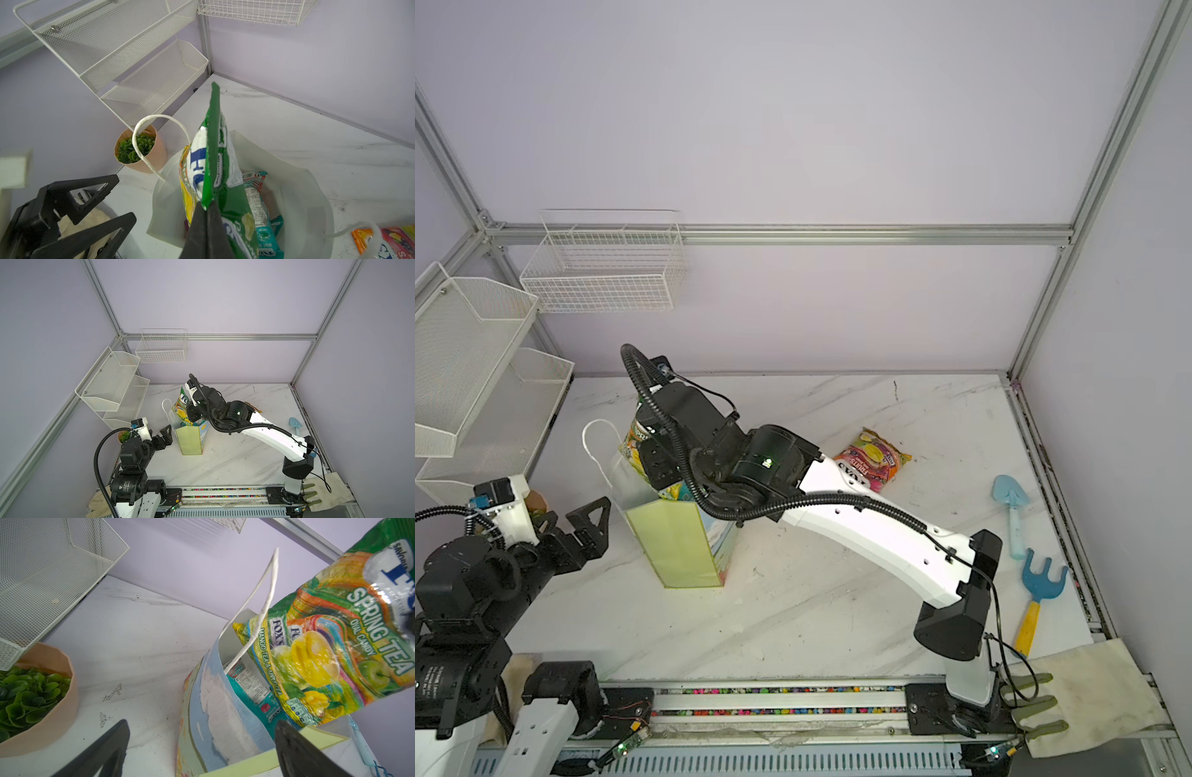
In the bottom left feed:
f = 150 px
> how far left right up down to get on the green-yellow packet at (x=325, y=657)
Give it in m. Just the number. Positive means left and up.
(-0.111, 0.019)
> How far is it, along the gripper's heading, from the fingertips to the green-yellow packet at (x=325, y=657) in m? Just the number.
0.051
